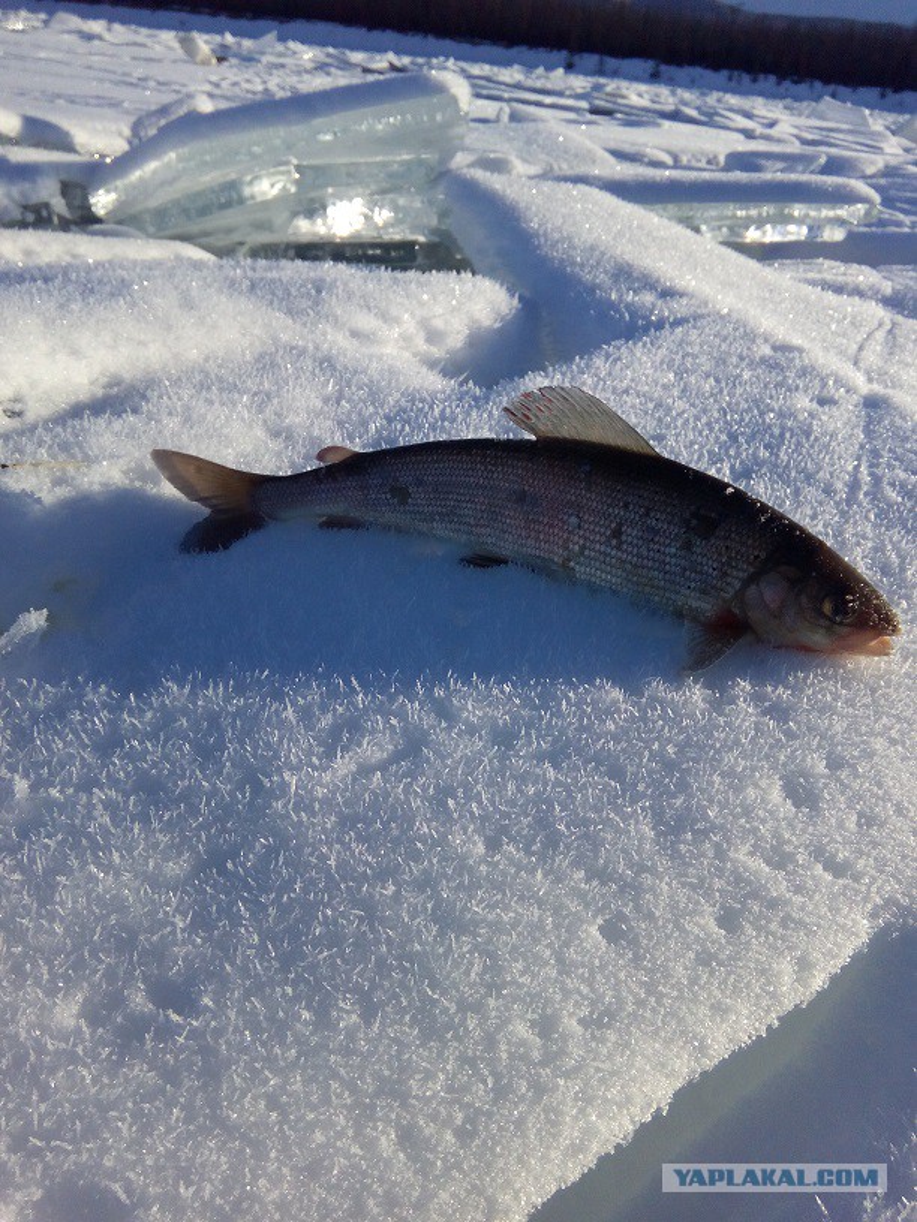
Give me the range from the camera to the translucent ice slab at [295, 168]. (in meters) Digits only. 2.06
